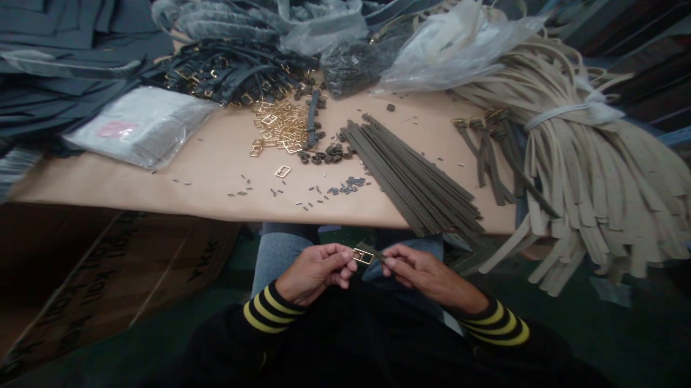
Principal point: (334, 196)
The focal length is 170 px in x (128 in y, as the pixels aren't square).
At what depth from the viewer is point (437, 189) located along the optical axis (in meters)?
0.291

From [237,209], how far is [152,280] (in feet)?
2.045

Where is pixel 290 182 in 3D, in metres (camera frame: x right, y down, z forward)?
(-0.079, -0.034, 0.305)

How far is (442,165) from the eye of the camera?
1.057 ft

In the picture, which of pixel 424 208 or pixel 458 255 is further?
pixel 458 255

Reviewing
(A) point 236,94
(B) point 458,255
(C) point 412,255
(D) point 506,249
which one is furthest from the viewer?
(B) point 458,255

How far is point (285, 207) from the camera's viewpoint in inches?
11.12

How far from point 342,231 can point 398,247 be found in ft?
2.591

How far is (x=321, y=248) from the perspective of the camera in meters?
0.239

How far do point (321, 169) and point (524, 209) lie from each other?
1.167ft

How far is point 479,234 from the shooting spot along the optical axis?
262mm

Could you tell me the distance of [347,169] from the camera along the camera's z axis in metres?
0.318

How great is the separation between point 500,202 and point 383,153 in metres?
0.226

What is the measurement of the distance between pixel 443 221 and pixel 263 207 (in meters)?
0.289

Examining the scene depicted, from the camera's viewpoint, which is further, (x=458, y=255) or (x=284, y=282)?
(x=458, y=255)

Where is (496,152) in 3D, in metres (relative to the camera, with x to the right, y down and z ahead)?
(0.319, -0.115, 0.337)

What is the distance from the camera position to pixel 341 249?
249 millimetres

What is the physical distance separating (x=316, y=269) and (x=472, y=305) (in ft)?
0.556

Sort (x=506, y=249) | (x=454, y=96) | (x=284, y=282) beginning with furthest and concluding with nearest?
(x=454, y=96) > (x=506, y=249) > (x=284, y=282)

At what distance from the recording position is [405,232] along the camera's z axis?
0.314m

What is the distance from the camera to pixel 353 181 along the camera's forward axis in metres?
0.304

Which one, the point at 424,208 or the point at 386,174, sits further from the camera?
the point at 386,174

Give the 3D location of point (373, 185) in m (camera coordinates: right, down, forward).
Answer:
(0.069, -0.025, 0.302)
